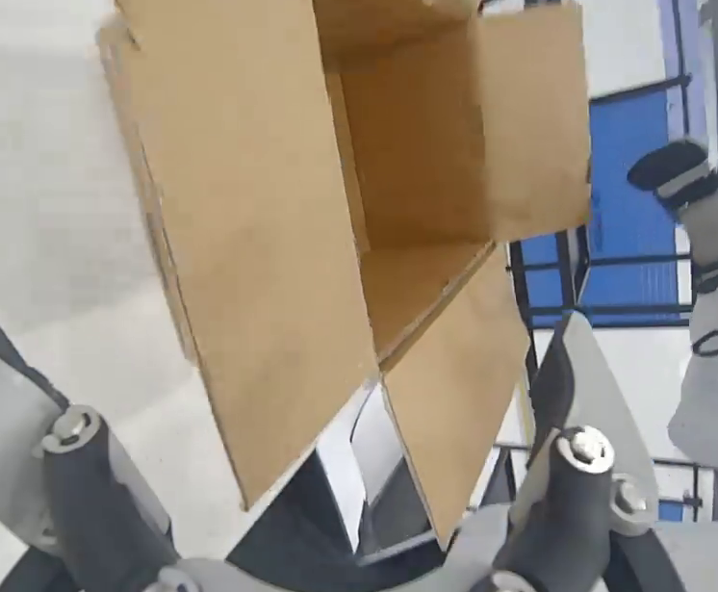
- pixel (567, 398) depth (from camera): 4in
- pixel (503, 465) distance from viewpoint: 70in
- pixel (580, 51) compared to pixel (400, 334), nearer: pixel (400, 334)
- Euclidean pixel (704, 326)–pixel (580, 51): 12in
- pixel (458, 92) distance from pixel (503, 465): 64in
